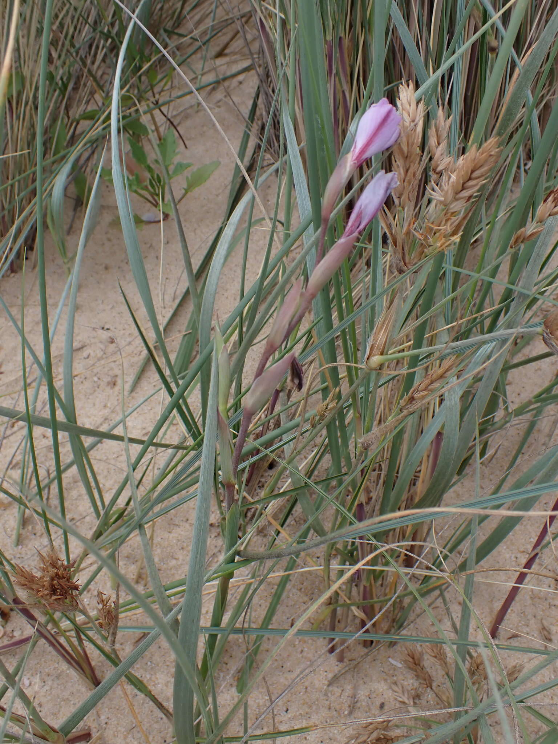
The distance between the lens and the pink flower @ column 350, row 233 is 32.5 cm.
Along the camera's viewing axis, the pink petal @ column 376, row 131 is 32.0 cm out.
